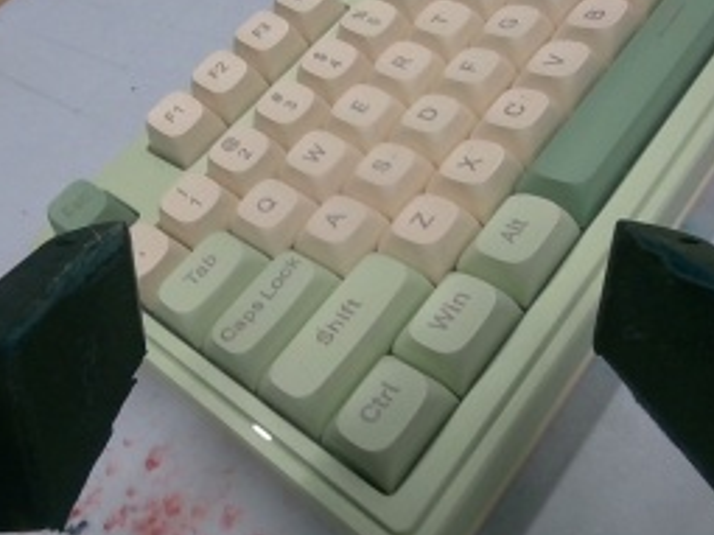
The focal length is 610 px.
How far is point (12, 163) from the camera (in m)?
0.259
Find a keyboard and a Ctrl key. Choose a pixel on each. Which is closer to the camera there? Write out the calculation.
Keyboard: at (393, 163), depth ≈ 14.6 cm
Ctrl key: at (399, 407), depth ≈ 11.4 cm
Compare the depths: 11.4 < 14.6
Closer: Ctrl key
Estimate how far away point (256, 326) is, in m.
0.132
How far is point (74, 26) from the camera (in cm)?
31.5
